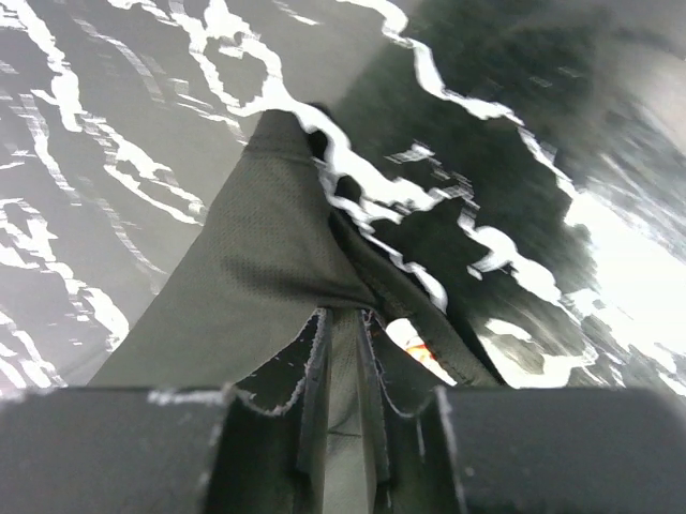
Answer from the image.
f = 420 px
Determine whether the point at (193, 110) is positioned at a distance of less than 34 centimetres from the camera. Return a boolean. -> True
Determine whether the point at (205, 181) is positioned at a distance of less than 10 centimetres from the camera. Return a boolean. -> False
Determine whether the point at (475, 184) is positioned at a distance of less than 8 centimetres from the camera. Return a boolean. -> False
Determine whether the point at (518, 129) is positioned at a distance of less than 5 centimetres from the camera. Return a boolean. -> False
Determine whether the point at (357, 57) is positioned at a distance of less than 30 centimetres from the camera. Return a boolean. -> True
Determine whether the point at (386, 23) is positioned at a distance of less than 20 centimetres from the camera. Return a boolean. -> True
